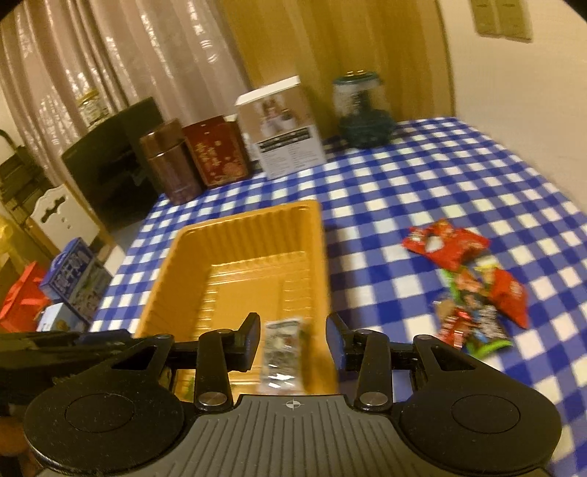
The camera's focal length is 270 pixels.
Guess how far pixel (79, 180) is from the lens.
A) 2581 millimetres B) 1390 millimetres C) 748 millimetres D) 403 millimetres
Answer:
C) 748 millimetres
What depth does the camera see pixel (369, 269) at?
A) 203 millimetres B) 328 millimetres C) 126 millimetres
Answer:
B) 328 millimetres
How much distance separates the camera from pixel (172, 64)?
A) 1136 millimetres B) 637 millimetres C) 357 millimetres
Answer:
A) 1136 millimetres
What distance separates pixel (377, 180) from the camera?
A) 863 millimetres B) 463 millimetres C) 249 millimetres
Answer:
B) 463 millimetres
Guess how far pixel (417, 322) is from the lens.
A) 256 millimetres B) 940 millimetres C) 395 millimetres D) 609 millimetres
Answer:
A) 256 millimetres
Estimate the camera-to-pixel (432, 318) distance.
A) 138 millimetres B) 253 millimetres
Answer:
B) 253 millimetres
